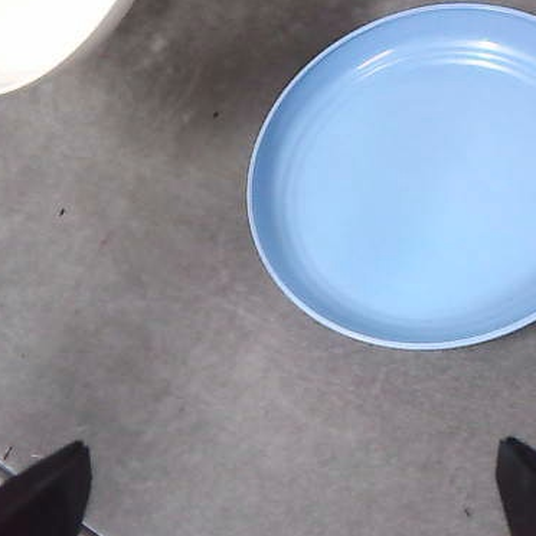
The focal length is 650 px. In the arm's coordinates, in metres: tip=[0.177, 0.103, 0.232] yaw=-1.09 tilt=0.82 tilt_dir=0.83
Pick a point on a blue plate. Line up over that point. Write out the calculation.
Blue plate: pixel (444, 176)
Spot straight below the gripper: (442, 530)
Gap right in the picture ≈ 0.016 m
Gap up in the picture ≈ 0.184 m
Picture right, in the arm's axes = (cos(yaw), sin(yaw)) = (cos(-1.09), sin(-1.09)) = (0.462, -0.887)
Picture up, in the arm's axes = (-sin(yaw), cos(yaw)) = (0.887, 0.462)
Move = gap right * picture right + gap up * picture up = 0.016 * (0.462, -0.887) + 0.184 * (0.887, 0.462) = (0.171, 0.071) m
Target = tip + move = (0.177, 0.103) + (0.171, 0.071) = (0.348, 0.174) m
Distance to move = sqrt(0.171^2 + 0.071^2) = 0.185 m
Already lined up (within 0.02 m)? 0.185 >= 0.02, so no
